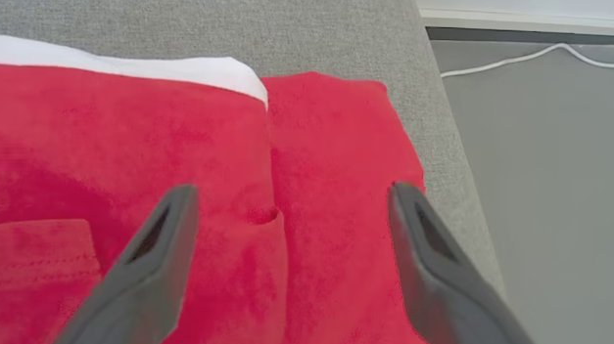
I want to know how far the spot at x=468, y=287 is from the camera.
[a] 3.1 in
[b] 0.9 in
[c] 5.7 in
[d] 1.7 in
a
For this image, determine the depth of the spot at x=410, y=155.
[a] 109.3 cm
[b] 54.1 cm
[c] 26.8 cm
c
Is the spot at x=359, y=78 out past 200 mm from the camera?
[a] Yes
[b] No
a
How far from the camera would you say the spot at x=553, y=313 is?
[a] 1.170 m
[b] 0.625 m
b
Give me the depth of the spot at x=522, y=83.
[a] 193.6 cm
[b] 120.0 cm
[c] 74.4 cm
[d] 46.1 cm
c
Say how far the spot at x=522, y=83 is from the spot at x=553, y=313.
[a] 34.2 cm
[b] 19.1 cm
a
